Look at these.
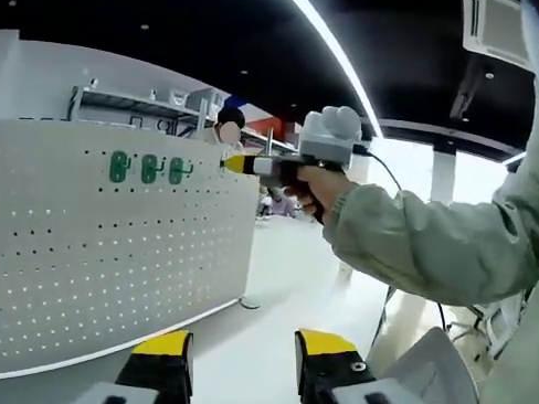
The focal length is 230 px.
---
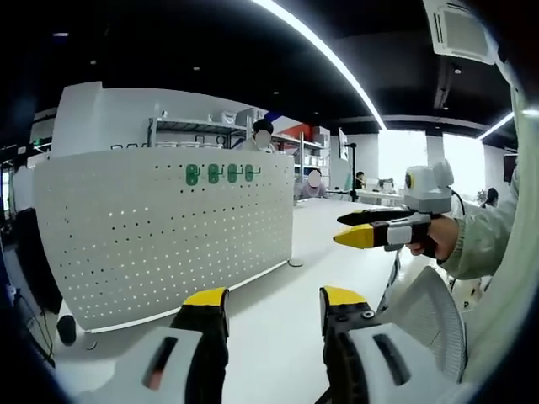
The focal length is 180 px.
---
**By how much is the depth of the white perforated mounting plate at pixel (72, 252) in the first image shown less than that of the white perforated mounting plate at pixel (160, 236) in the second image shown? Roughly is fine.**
8 cm

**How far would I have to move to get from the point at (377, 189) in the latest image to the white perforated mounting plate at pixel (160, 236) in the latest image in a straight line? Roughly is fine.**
approx. 415 cm

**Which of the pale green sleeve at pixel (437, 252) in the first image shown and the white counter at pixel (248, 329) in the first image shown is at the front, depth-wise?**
the pale green sleeve

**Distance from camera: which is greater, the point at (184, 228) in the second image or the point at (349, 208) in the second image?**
the point at (349, 208) in the second image

